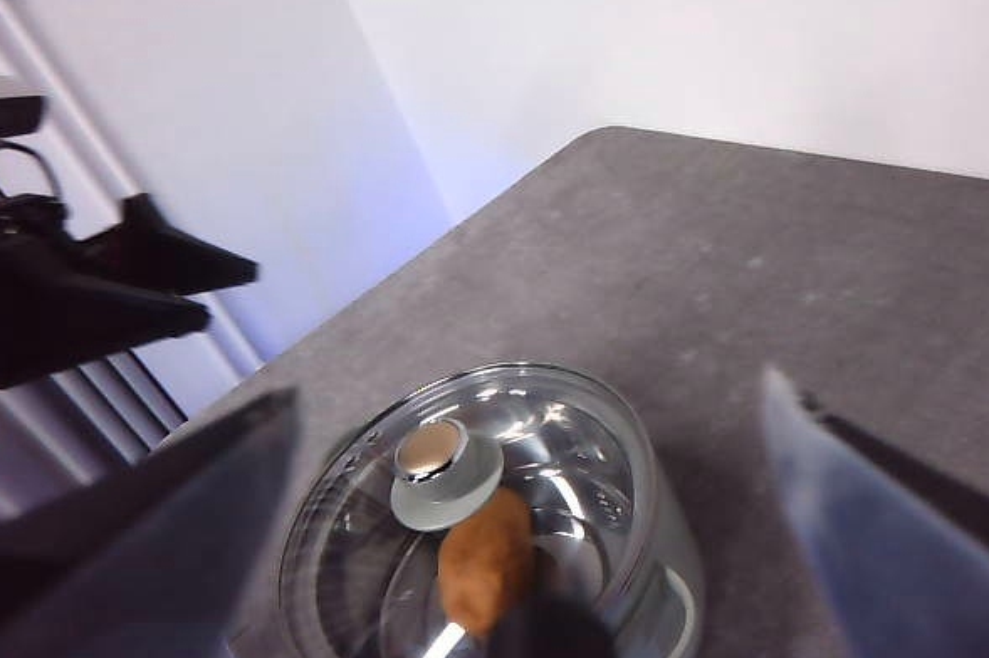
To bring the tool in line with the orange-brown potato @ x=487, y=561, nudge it left.
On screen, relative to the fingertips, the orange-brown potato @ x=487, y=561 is lower.
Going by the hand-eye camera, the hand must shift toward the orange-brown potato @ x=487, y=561 down.
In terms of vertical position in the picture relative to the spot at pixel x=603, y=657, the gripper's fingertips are further up.
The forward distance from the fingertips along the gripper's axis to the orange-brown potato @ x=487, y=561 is 9.8 inches.
